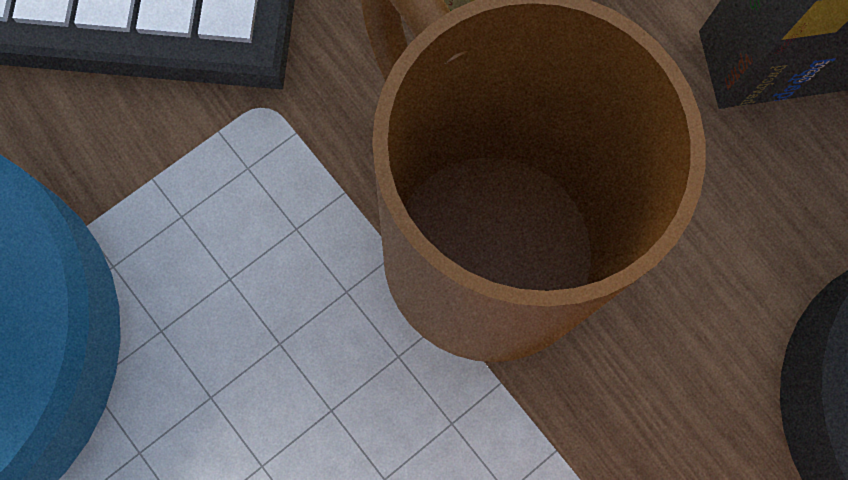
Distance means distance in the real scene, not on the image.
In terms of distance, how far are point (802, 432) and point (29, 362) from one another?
0.21 meters

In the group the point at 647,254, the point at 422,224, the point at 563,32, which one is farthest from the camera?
the point at 422,224

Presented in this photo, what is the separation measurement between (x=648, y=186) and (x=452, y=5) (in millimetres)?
110

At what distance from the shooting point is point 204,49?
273mm

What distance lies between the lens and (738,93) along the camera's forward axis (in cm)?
27.5

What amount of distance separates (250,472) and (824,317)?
169 mm

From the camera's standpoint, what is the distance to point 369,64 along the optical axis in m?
0.29

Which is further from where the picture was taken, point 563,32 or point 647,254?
point 563,32

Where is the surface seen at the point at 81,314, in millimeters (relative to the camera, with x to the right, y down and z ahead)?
(-91, 20, 234)

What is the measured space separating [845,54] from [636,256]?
4.54 inches

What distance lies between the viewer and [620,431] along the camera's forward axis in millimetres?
262

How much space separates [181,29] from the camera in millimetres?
271

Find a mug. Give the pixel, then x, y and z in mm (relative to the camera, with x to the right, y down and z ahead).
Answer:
(524, 165), at (31, -23, 277)

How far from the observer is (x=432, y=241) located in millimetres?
270

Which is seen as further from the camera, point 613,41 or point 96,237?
point 96,237

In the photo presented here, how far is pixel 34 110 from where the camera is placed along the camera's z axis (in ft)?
0.93

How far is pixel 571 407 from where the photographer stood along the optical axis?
0.865ft

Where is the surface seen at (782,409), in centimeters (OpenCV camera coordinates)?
(10.5, 5.0, 26.0)
